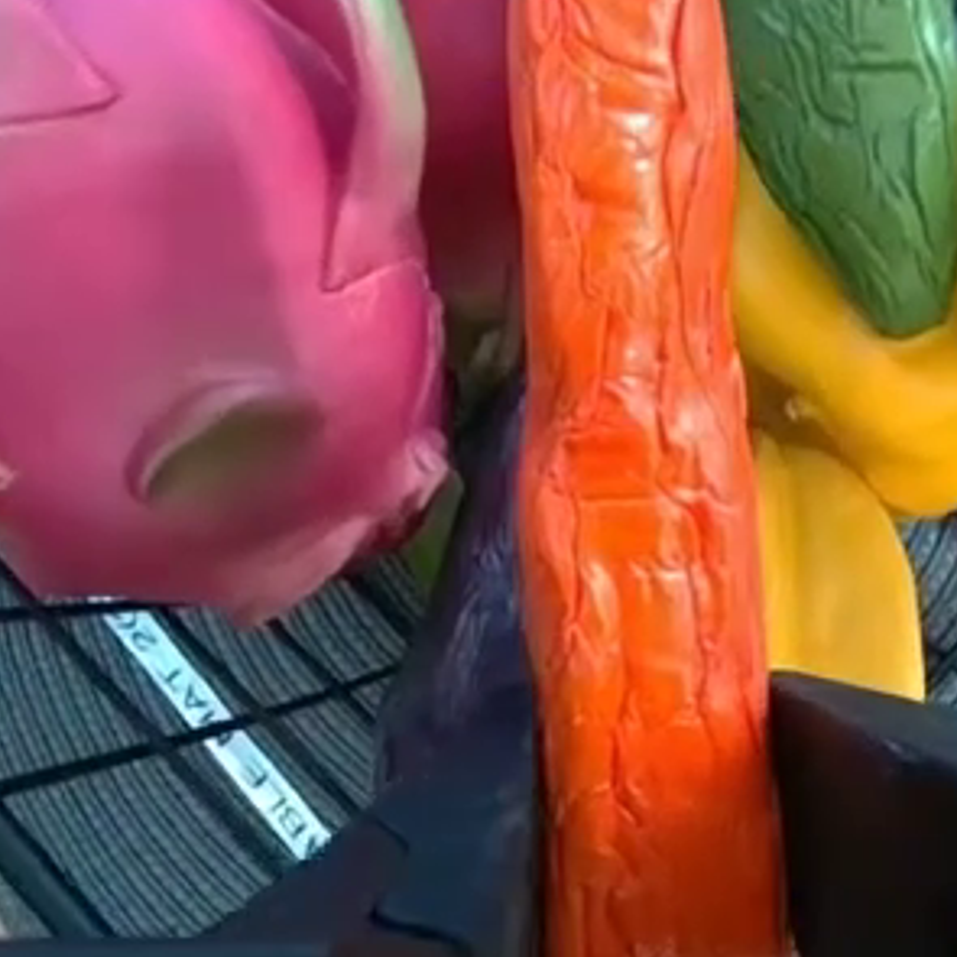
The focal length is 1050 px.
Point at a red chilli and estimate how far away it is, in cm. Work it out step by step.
Pixel: (611, 439)
Edge pixels: (519, 541), (759, 531)
Size in pixels = sqrt((759 - 519)^2 + (541 - 531)^2) = 240 px
Actual size ≈ 2.1 cm
Depth = focal length * actual size / size in pixels = 1050 * 2.1 / 240 = 9.2 cm
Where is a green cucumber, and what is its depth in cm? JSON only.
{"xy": [858, 115], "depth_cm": 14.6}
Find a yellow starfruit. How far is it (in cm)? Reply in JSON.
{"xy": [841, 390], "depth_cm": 17.5}
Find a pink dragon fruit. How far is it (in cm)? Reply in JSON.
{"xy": [111, 277], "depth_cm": 12.3}
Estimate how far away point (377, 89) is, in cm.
13.9
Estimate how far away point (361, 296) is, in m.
0.142
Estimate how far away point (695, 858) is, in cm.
8.9
